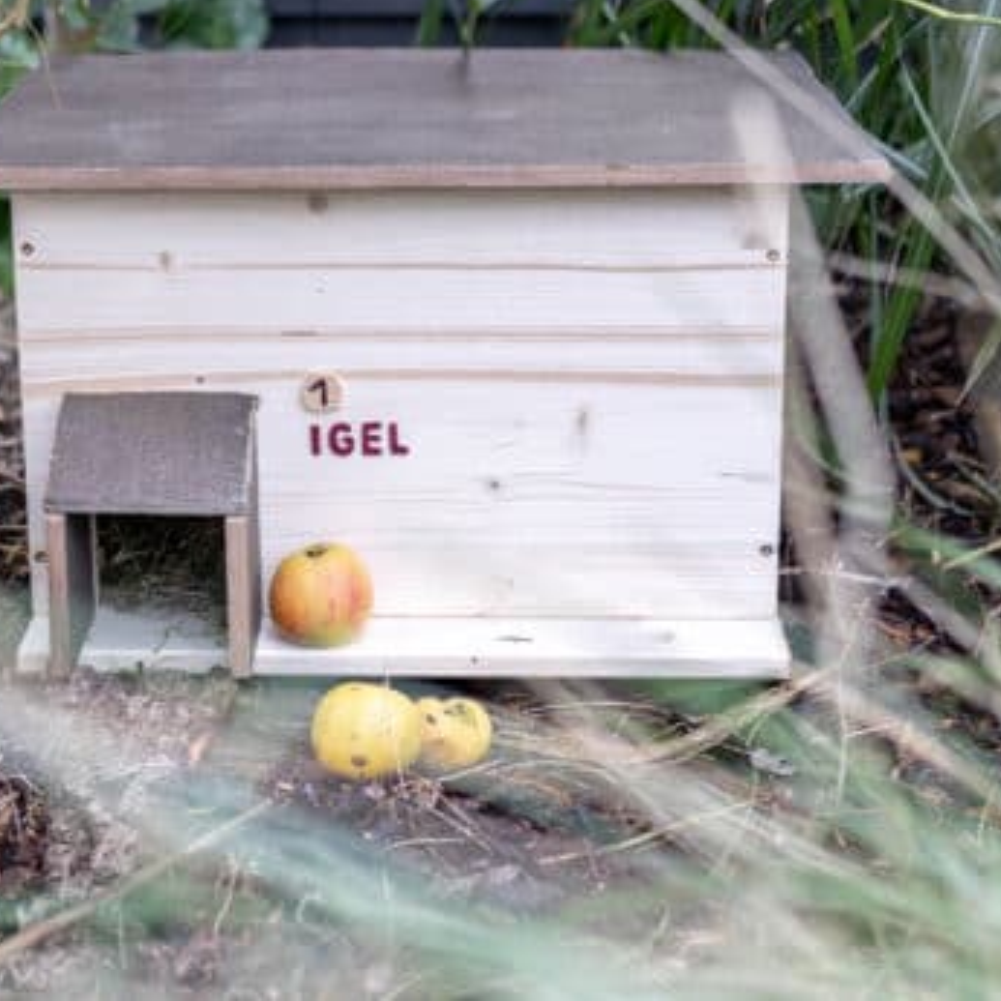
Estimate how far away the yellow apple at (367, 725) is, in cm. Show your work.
Edges: (309, 729), (425, 729)
Physical size ≈ 9.7 cm
Apparent size = 425 − 309 = 116 px
Focal length ≈ 2050 px
Distance from the camera = focal length × physical size / apparent size = 2050 × 9.7 / 116 = 171.4 cm
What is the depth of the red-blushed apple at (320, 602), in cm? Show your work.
Edges: (267, 595), (374, 595)
Physical size ≈ 9.6 cm
Apparent size = 374 − 267 = 107 px
Distance from the camera = focal length × physical size / apparent size = 2050 × 9.6 / 107 = 183.9 cm
